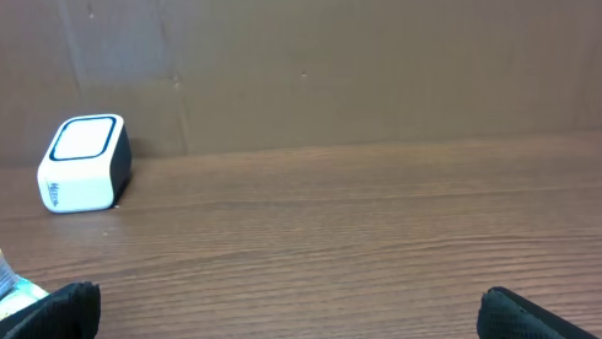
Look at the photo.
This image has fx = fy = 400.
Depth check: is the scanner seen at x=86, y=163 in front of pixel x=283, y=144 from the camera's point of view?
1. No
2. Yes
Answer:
2
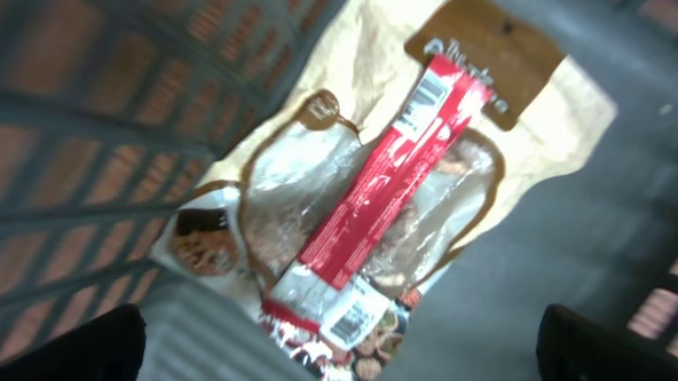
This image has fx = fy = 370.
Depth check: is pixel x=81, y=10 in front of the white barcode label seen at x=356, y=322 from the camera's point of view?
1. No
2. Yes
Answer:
2
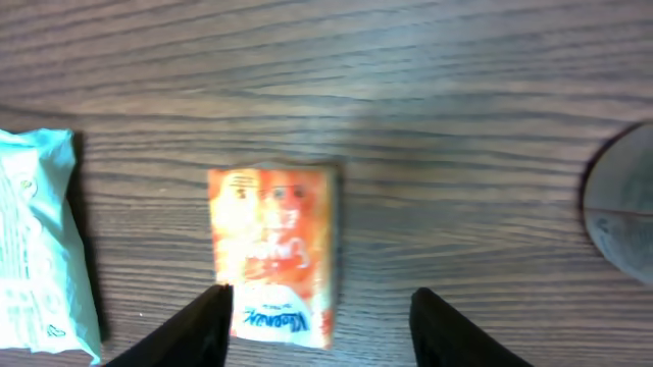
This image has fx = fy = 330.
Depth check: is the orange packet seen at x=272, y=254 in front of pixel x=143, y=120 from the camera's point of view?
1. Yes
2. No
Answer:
1
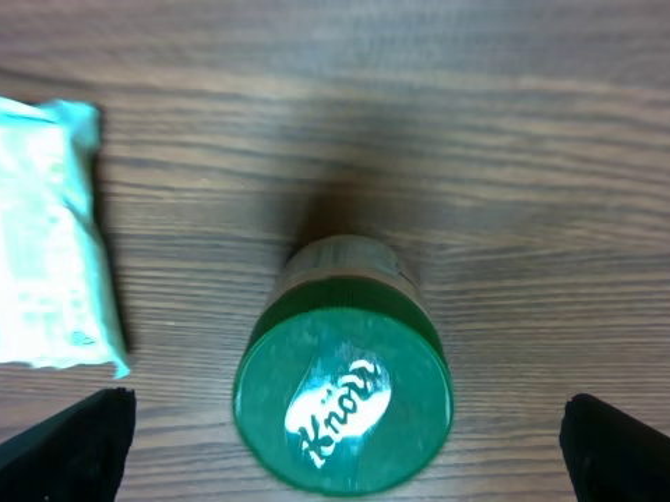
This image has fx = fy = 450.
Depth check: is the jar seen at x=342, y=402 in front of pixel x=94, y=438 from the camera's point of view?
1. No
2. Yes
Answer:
1
